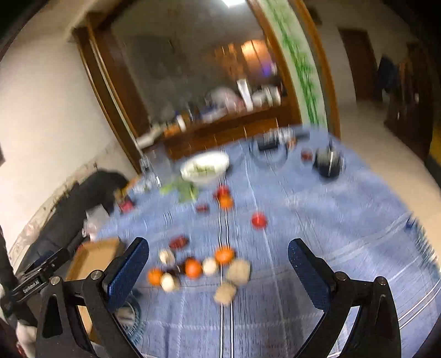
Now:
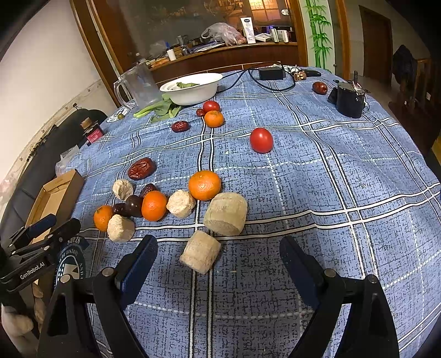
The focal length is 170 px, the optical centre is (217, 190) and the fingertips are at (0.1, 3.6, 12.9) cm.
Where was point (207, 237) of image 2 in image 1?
[228, 285]
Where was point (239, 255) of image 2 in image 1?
[247, 292]
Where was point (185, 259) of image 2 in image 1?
[216, 298]
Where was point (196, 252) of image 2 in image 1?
[222, 293]
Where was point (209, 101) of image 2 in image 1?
[221, 184]
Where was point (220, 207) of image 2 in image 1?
[234, 268]
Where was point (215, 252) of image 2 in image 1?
[233, 292]
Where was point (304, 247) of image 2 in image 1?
[284, 286]
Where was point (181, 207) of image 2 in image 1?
[211, 269]
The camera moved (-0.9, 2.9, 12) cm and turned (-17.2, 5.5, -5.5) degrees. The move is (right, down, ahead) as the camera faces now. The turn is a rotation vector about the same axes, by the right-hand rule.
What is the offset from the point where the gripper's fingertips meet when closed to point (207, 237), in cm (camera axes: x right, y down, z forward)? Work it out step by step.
Same point in image 1: (228, 285)
Lens distortion: too large to triangulate
Estimated depth: about 13.2 cm
Right of the camera: about -0.9 cm
Down from the camera: about 3.8 cm
From the fingertips = (right, down, depth) - fingertips = (-0.9, 3.8, 13.2) - (0.1, 3.6, 12.9) = (-1.0, 0.2, 0.3) cm
Between the fingers? yes
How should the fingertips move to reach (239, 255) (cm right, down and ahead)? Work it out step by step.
Same point in image 1: (247, 292)
Lens distortion: too large to triangulate
Estimated depth: about 14.0 cm
Right of the camera: about 1.9 cm
Down from the camera: about 5.7 cm
From the fingertips = (right, down, depth) - fingertips = (1.9, 5.7, 14.0) - (0.1, 3.6, 12.9) = (1.8, 2.1, 1.1) cm
Between the fingers? no
